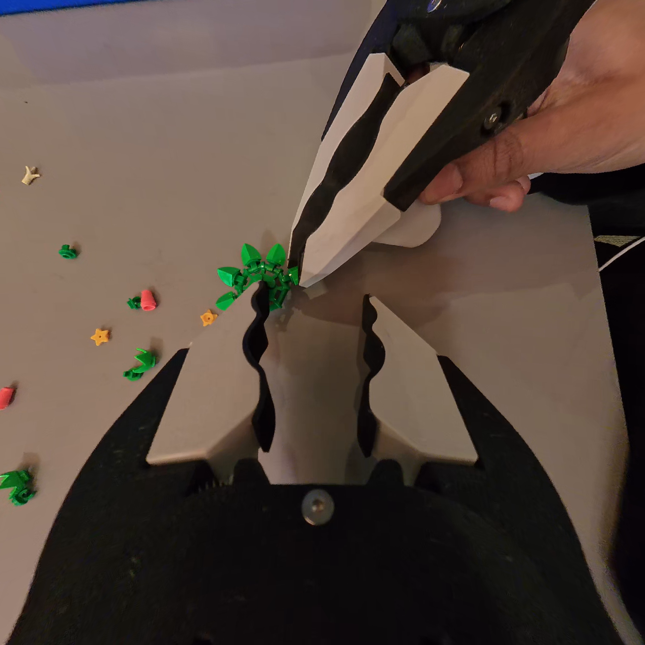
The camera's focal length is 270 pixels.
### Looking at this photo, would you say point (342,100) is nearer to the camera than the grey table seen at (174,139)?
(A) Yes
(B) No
A

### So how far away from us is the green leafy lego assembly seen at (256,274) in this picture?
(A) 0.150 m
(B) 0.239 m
A

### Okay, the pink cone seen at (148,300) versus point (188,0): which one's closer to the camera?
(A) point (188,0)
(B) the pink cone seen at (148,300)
B

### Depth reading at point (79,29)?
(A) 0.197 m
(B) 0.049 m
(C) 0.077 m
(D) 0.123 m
A

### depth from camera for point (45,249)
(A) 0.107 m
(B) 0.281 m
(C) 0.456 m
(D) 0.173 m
D

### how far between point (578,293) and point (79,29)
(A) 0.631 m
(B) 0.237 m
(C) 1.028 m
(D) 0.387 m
D

